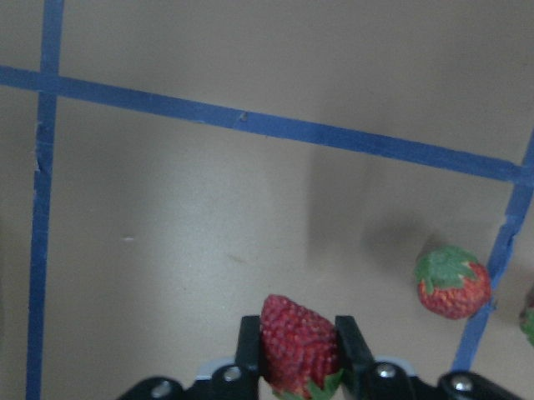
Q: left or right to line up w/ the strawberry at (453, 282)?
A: Looks like right.
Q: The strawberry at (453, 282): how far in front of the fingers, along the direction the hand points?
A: 0.8 centimetres more.
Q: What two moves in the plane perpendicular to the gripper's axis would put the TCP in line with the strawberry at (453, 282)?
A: You'd move 6.7 centimetres right and 2.2 centimetres up.
